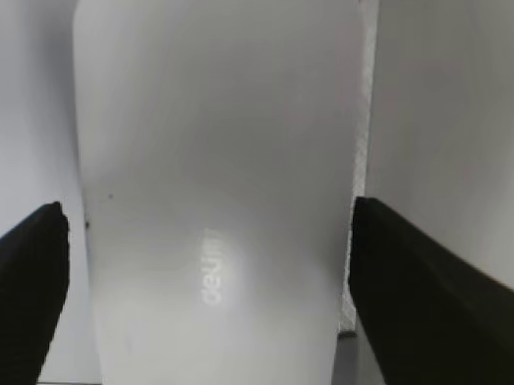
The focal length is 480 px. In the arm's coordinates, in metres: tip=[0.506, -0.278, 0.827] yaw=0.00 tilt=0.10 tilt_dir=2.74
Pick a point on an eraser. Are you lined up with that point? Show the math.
Eraser: at (215, 169)
Spot straight below the gripper: (206, 232)
Error right in the image ≈ 0.002 m
Error up in the image ≈ 0.018 m
Image right, in the arm's axes = (cos(yaw), sin(yaw)) = (cos(0.00), sin(0.00)) = (1.000, 0.000)
Image up, in the arm's axes = (-sin(yaw), cos(yaw)) = (0.000, 1.000)
Move = error right × image right + error up × image up = 0.002 × (1.000, 0.000) + 0.018 × (0.000, 1.000) = (0.002, 0.018) m
Goal = tip + move = (0.506, -0.278) + (0.002, 0.018) = (0.508, -0.260) m
Length of the move = √(0.002² + 0.018²) = 0.018 m
Lined up (within 0.02 m)? 0.018 < 0.02, so yes
